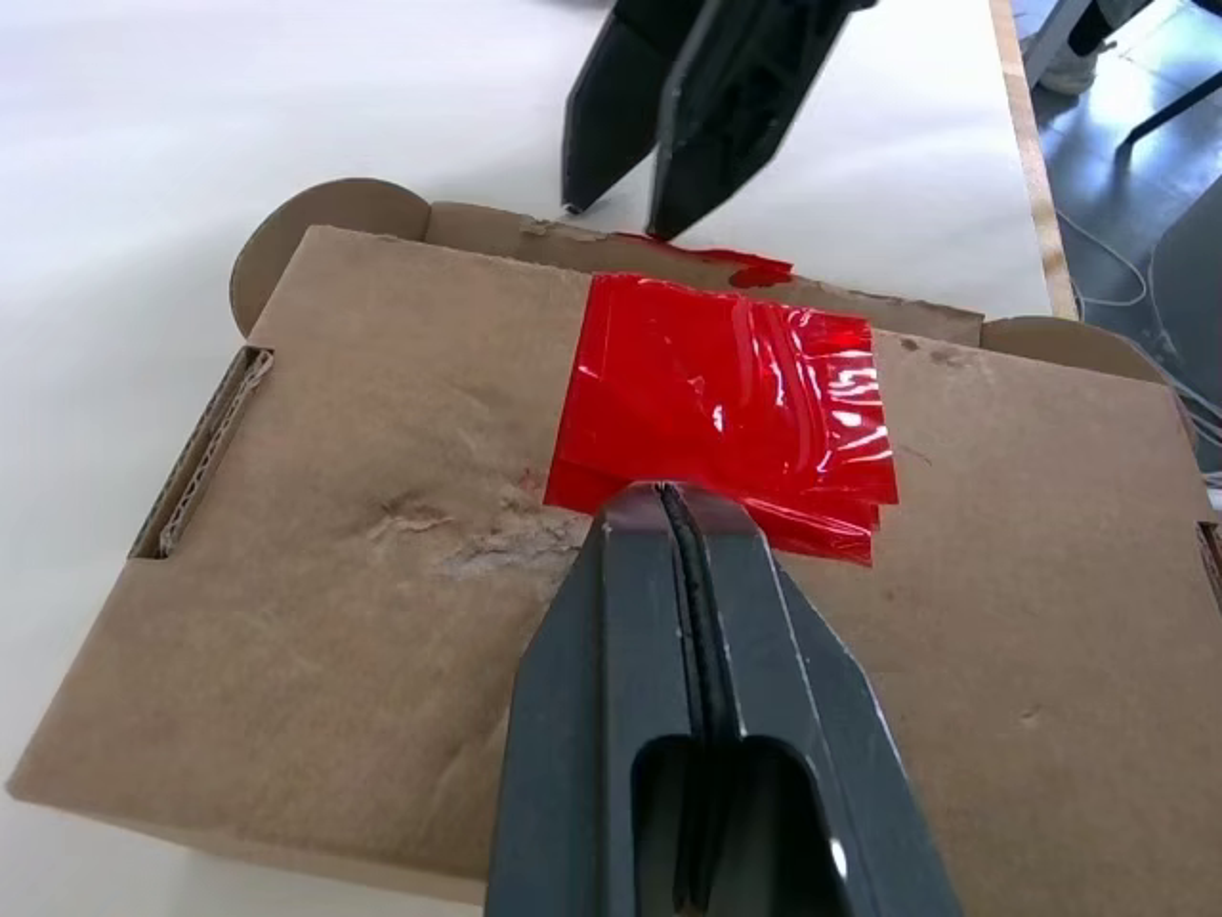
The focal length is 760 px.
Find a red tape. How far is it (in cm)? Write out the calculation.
Position in the image: (726, 409)
Edge pixels: (570, 387), (891, 446)
Apparent size = √((891 - 570)² + (446 - 387)²) = 326 px
True size ≈ 4.9 cm
Depth = focal length · true size / apparent size = 760 · 4.9 / 326 = 11.4 cm
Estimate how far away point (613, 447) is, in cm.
10.9
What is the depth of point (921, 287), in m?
0.202
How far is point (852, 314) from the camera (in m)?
0.144
